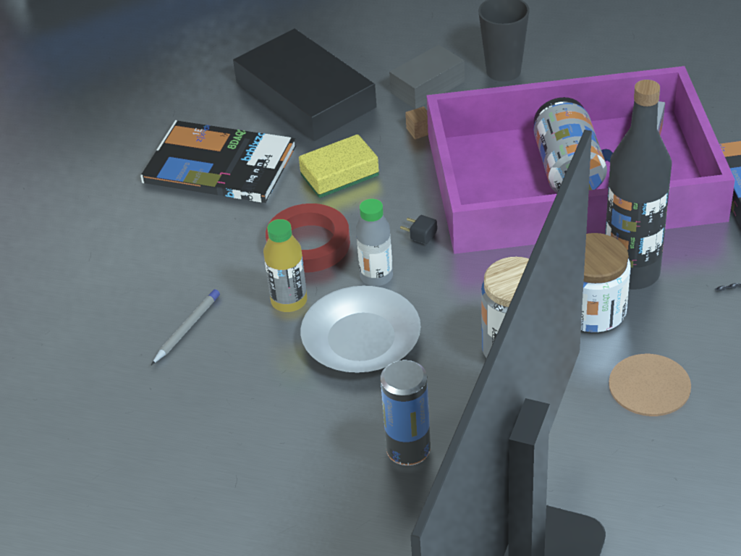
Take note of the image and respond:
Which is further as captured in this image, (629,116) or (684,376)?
(629,116)

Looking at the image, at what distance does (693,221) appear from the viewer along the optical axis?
6.688 feet

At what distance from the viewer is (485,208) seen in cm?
198.1

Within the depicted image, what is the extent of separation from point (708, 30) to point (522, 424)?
113.5cm

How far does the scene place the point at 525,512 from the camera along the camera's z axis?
59.13 inches

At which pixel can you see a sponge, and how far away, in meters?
[339,166], 2.126 meters

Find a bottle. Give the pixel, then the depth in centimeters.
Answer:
(640, 189), 184.2 centimeters

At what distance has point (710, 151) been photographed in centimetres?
204.6

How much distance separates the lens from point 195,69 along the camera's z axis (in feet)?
7.789

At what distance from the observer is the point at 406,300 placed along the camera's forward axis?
1944 mm

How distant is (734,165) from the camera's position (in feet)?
6.796

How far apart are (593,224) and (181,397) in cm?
60.1

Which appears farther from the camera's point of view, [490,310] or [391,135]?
[391,135]

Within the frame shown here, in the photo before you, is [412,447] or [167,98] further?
[167,98]

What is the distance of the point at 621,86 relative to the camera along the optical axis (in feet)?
7.145

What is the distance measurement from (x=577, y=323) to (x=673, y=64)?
76.4 centimetres

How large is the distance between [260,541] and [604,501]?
398mm

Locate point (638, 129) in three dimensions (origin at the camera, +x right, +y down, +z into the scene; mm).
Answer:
(325, -179, 1809)

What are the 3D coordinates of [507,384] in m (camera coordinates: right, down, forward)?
(0.126, 0.098, 1.377)
